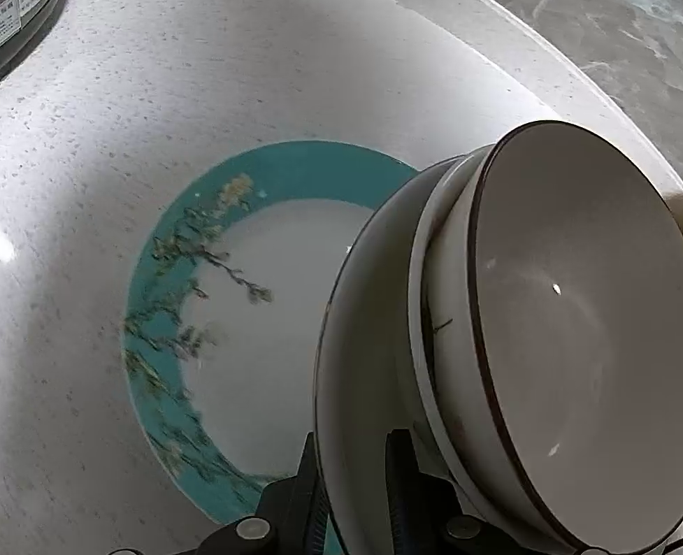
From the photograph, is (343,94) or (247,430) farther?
(343,94)

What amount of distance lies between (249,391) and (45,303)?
0.126 m

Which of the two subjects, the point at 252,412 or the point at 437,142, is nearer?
the point at 252,412

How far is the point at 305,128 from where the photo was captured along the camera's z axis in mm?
299

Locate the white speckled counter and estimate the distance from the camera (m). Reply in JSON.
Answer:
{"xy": [25, 237], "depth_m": 0.203}

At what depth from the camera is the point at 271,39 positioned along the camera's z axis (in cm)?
31.6

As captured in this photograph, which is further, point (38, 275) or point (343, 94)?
point (343, 94)

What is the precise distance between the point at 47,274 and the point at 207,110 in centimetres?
14.8

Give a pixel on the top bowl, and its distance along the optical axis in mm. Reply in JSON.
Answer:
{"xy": [584, 335], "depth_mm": 134}

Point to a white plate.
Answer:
[361,377]

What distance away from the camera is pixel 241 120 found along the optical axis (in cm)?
28.2

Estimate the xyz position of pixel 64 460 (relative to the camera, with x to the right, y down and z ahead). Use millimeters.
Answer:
(-143, 86, 175)

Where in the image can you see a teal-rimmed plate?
(165, 321)

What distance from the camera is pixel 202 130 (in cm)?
27.0

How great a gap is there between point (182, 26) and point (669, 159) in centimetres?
58.4

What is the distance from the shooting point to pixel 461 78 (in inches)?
15.88

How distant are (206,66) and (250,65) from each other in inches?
1.34

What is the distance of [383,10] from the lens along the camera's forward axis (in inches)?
15.70

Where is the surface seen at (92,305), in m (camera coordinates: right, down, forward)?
(-0.136, 0.011, 0.210)

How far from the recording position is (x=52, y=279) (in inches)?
8.07

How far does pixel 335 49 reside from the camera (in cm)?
33.9
